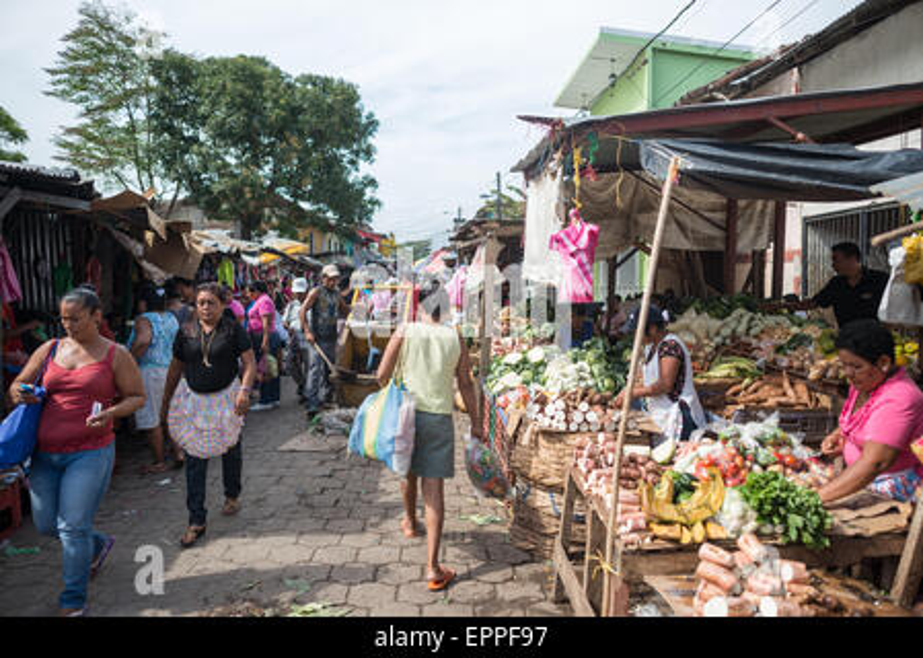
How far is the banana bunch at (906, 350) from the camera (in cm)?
544.1
